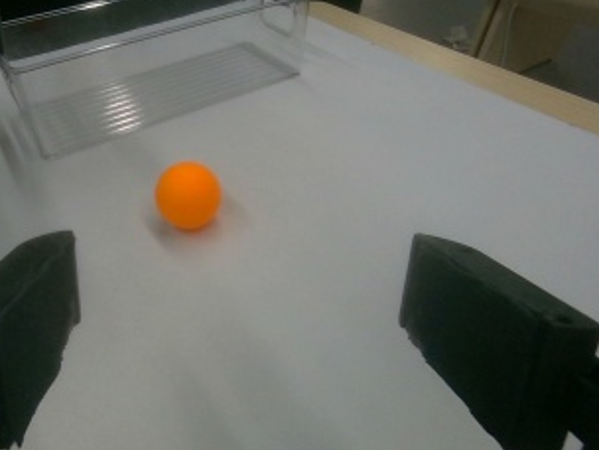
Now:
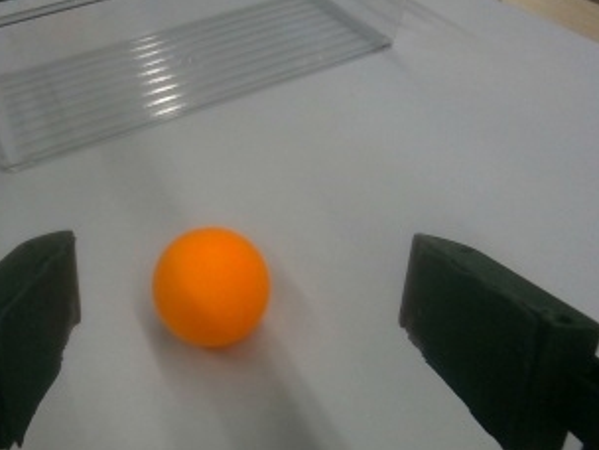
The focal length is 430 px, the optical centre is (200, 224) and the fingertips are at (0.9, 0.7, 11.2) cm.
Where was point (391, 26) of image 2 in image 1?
[297, 61]
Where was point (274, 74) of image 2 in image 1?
[223, 93]
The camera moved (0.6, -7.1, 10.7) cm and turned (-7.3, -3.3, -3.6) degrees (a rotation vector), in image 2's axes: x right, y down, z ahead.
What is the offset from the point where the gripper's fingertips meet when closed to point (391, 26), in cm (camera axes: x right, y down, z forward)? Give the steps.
In image 1: (297, 61)
Lens distortion: small
Corrected for the turn = (297, 61) rotated by (7.3, 3.3, 3.6) degrees = (343, -1)
Disparity in x = 343 − 391 = -48 px
Pixels from centre = 343 − 200 = 143 px
Depth = (focal length × move right − pixels from centre × move ahead) / disparity = (430 × 0.6 − 143 × 10.7) / (-48) = (258 − 1530.1) / (-48) = -1272.1 / (-48) = 26.5 cm
Right of the camera ≈ 11.9 cm
Down from the camera ≈ -12.3 cm
Offset = (right, down, depth) − fingertips = (11.9, -12.3, 26.5) − (0.9, 0.7, 11.2) = (11.0, -13.0, 15.3) cm
Would closing now pinch that exact spot? no
